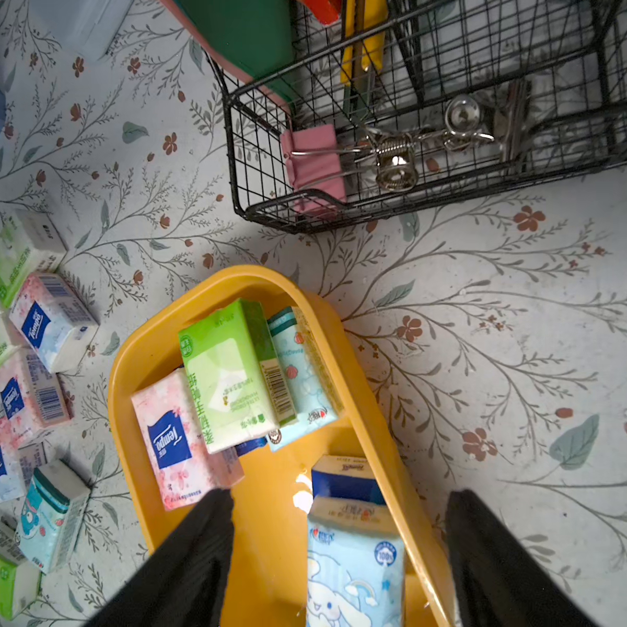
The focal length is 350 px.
how much do we translate the arm in the plane perpendicular to the gripper's axis to target the pale blue packet located at (354, 565)
Report lengths in metres. Return JSON. Count left and up as positive.

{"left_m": -0.005, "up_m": -0.103}

